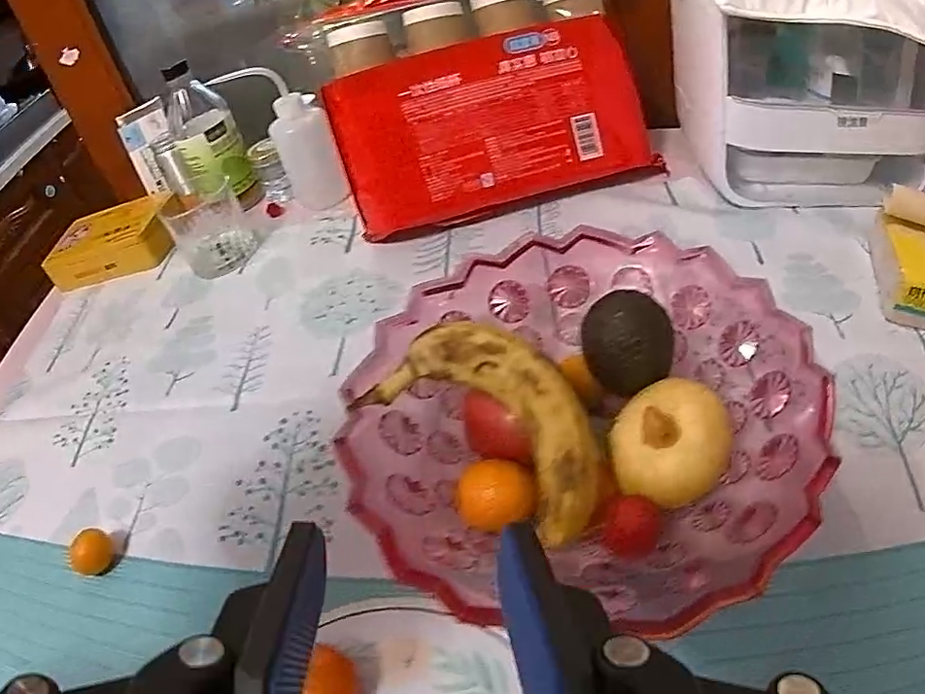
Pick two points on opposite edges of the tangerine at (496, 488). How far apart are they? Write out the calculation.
Physical size ≈ 3.7 cm
Edge pixels: (487, 531), (503, 461)
Size in the image = √((503 − 487)² + (531 − 461)²) = 72 px
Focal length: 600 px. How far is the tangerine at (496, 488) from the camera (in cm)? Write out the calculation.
Depth = focal length × physical size / size in the image = 600 × 3.7 / 72 = 30.8 cm
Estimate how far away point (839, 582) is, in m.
0.256
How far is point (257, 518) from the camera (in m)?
0.386
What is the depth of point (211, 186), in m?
0.635
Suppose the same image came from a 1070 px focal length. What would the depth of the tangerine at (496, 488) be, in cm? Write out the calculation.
Depth = focal length × physical size / size in the image = 1070 × 3.7 / 72 = 55.0 cm
